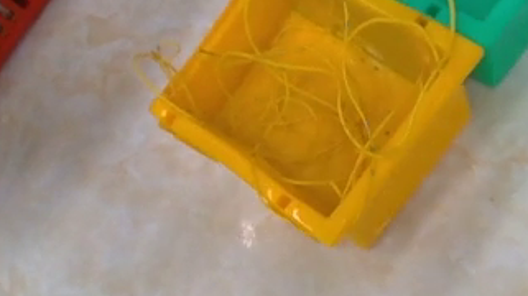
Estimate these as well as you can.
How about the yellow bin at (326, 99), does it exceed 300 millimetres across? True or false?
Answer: False
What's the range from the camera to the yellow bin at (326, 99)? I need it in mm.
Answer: 413
